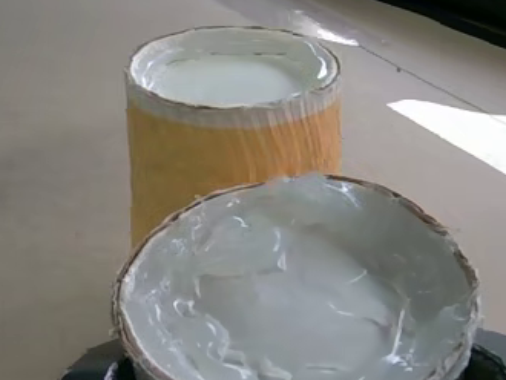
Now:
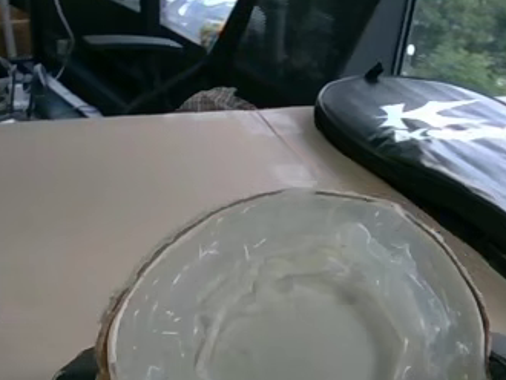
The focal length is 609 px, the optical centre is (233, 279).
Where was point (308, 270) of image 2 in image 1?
moved
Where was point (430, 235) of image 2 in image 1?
moved
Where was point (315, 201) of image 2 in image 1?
moved
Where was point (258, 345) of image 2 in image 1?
moved
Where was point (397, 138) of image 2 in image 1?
out of view
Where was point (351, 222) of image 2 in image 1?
moved
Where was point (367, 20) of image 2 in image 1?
out of view
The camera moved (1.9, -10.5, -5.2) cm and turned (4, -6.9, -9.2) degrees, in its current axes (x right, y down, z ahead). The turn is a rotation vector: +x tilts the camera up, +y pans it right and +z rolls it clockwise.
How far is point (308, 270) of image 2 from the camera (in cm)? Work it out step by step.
Match in image 1: it moved, so can't triangulate
Depth by eye ≈ 8.5 cm
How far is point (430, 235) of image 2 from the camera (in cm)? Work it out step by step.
Match in image 1: it moved, so can't triangulate
Depth by eye ≈ 8.7 cm
